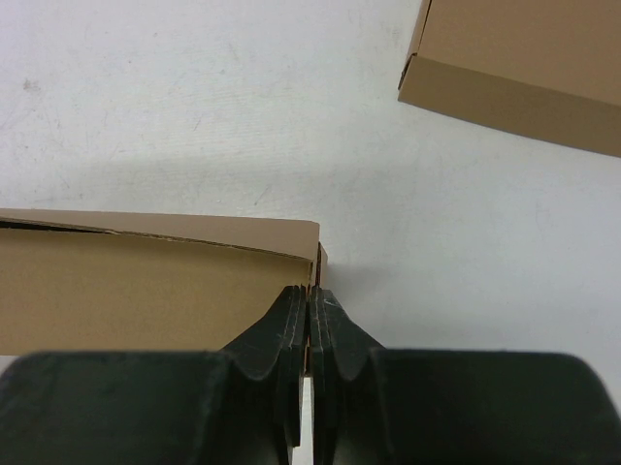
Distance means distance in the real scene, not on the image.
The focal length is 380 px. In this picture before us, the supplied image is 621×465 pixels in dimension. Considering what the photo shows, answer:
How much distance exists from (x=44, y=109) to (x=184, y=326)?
348 millimetres

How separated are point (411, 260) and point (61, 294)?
0.27 meters

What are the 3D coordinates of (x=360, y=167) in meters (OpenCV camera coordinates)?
(0.049, -0.061, 0.364)

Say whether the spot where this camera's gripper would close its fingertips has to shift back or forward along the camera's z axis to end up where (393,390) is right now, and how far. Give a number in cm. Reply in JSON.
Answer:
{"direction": "back", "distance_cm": 11.6}

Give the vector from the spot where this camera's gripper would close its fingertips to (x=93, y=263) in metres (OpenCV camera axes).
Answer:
(-0.100, -0.003, 0.032)

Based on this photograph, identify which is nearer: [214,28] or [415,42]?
[415,42]

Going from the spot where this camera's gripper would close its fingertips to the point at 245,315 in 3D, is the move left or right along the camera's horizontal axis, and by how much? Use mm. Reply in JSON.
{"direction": "left", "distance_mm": 25}

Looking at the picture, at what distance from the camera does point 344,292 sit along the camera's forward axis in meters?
0.35

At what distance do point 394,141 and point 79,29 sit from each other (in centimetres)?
35.1

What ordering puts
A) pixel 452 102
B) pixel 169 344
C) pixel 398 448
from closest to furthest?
1. pixel 398 448
2. pixel 169 344
3. pixel 452 102

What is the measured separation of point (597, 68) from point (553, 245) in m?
0.15

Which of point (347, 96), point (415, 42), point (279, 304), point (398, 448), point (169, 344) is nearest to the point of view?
point (398, 448)

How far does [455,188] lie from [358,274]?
0.400ft

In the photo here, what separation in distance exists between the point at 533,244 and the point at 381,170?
15.3 cm

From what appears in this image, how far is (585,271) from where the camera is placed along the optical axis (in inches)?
13.36

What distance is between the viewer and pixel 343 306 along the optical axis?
0.34 meters

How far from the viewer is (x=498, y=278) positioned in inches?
13.47

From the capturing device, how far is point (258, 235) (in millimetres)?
184

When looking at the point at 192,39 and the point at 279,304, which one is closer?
the point at 279,304

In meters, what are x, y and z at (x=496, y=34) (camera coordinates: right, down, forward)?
(0.154, -0.161, 0.309)

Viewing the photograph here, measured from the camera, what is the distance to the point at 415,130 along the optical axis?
0.37 meters

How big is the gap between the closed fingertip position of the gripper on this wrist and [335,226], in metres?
0.21

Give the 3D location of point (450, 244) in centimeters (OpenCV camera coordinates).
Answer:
(13.0, 1.2, 34.9)

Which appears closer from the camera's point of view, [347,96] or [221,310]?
[221,310]

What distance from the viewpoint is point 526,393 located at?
30 mm

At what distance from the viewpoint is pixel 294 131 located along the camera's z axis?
1.221 ft

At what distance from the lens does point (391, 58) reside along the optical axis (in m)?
0.38
